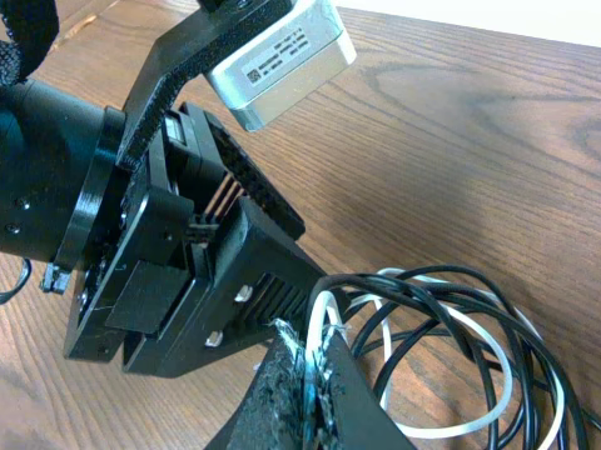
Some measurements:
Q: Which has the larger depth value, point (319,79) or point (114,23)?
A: Point (114,23)
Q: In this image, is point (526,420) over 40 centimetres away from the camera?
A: No
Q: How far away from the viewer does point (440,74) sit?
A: ~40 centimetres
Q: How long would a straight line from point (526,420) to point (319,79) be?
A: ~20 centimetres
